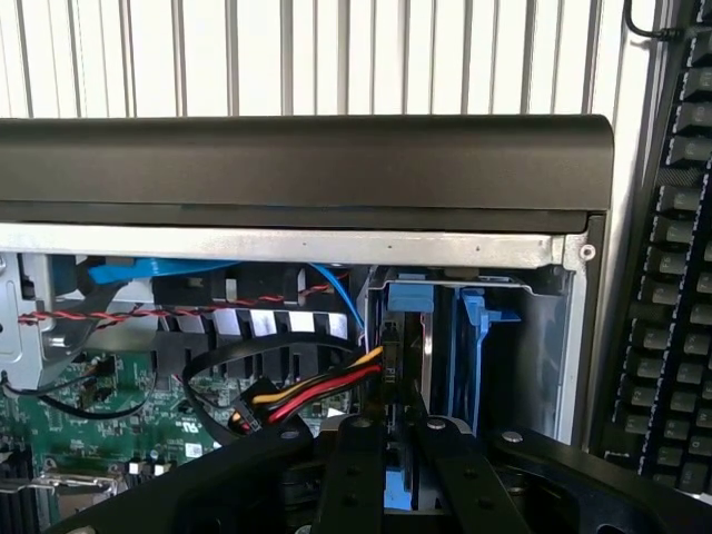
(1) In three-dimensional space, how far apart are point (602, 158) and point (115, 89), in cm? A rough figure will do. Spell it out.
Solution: Thirty-three centimetres.
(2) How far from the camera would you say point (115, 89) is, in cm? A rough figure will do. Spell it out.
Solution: Thirty-two centimetres.
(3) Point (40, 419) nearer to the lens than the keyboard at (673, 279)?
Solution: No.
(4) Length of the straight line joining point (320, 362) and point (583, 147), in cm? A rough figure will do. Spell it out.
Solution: Sixteen centimetres.
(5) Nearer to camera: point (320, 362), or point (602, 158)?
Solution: Point (602, 158).
